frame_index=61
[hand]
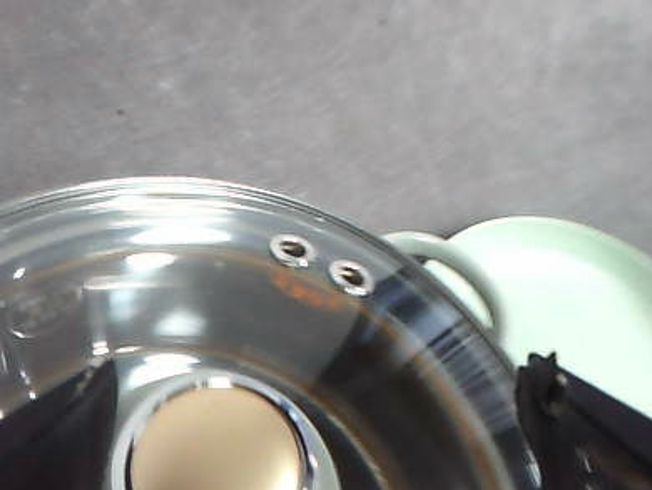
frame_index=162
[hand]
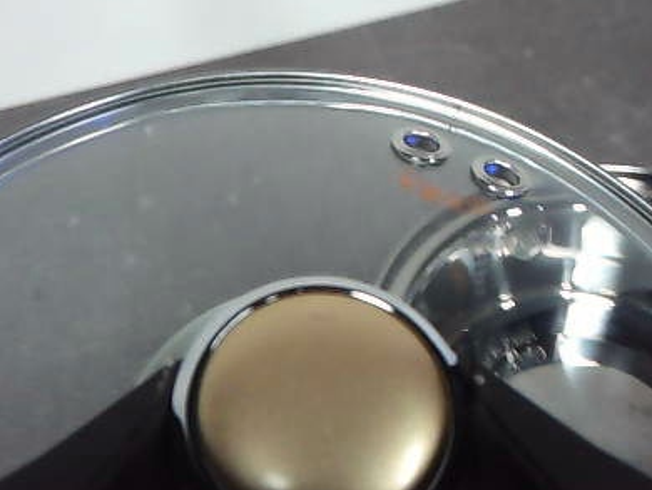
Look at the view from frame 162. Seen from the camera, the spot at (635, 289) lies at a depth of 177 millimeters.
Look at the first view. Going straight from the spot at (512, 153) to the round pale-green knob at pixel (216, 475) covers 421 millimeters.
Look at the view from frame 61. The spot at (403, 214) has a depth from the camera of 483 millimeters.
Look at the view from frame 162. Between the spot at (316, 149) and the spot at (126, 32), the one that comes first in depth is the spot at (316, 149).
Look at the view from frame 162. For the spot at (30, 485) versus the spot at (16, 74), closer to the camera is the spot at (30, 485).
